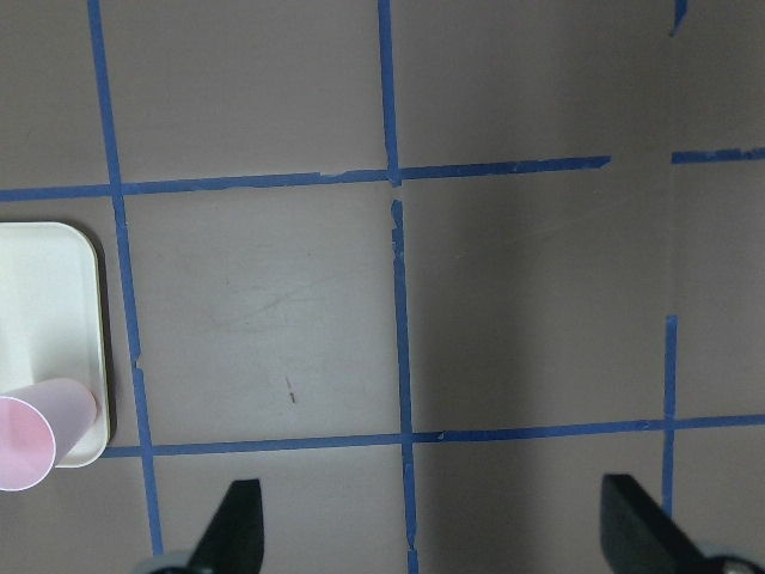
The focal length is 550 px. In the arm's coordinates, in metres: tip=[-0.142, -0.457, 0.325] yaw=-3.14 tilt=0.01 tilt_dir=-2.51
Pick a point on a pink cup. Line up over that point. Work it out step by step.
Pink cup: pixel (46, 415)
Going straight down, the gripper lands at: (399, 313)
Error right in the picture ≈ -0.276 m
Error up in the picture ≈ -0.062 m
Picture right, in the arm's axes = (cos(yaw), sin(yaw)) = (cos(-3.14), sin(-3.14)) = (-1.000, -0.002)
Picture up, in the arm's axes = (-sin(yaw), cos(yaw)) = (0.002, -1.000)
Move = error right × picture right + error up × picture up = -0.276 × (-1.000, -0.002) + (-0.062) × (0.002, -1.000) = (0.276, 0.063) m
Goal = tip + move = (-0.142, -0.457) + (0.276, 0.063) = (0.134, -0.394) m
Distance to move = √(0.276² + 0.063²) = 0.283 m
Lined up already (within 0.02 m)? 0.283 ≥ 0.02, so no
